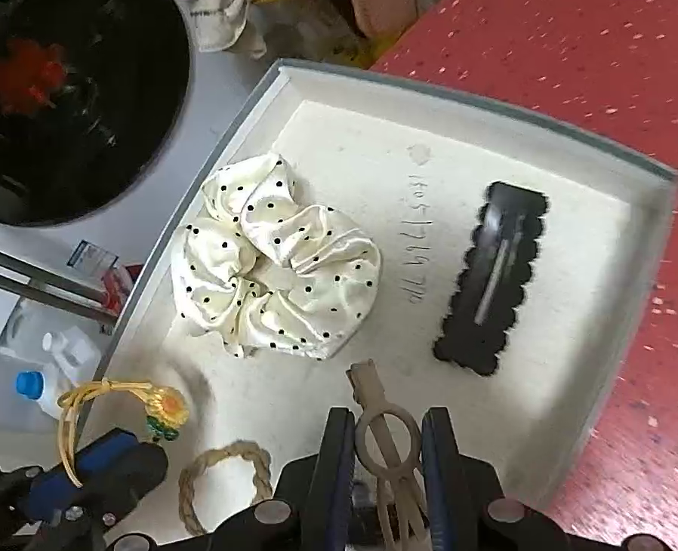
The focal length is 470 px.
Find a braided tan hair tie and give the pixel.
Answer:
(220,483)

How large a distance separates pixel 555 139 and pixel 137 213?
2.954 feet

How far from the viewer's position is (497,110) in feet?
0.601

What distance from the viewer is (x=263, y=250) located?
198 mm

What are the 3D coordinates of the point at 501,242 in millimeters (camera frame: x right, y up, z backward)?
(67, 14, -185)

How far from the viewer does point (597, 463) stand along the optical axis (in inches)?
6.01

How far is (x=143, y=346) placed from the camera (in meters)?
0.242

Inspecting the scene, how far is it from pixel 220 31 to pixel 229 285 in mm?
459

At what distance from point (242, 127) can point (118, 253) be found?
31.90 inches

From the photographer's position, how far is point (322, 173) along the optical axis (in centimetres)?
24.2

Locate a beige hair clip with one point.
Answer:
[386,449]

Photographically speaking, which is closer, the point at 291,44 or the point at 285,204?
the point at 285,204

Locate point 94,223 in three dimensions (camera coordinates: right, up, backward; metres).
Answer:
(-0.491, 0.109, -0.846)

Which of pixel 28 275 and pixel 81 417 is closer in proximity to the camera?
pixel 81 417

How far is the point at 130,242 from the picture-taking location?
0.940 metres

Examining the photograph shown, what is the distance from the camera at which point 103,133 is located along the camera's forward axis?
73.9cm

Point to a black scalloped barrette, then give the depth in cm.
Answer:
(491,279), 18.4 cm

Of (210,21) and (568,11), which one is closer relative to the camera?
(568,11)

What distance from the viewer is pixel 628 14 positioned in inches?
8.29

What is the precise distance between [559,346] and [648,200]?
0.246ft

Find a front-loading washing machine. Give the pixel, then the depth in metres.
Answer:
[57,94], 0.627 metres

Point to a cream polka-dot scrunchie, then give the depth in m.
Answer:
(276, 268), 0.213 m
